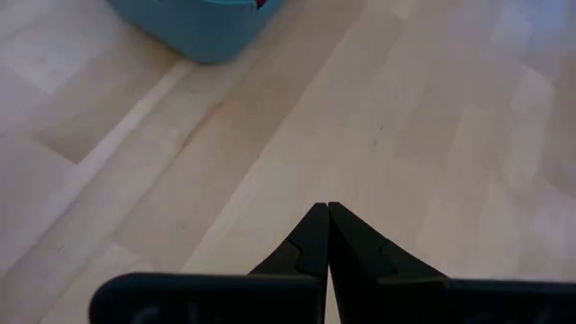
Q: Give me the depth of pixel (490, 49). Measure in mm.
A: Close to 330 mm.
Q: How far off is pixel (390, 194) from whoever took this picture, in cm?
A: 23.9 cm from the camera.
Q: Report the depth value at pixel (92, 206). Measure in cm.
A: Close to 18.2 cm.
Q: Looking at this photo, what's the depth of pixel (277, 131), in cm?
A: It's roughly 23.1 cm from the lens.
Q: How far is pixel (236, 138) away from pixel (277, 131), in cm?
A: My estimate is 3.3 cm.
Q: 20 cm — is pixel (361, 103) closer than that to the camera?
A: nope
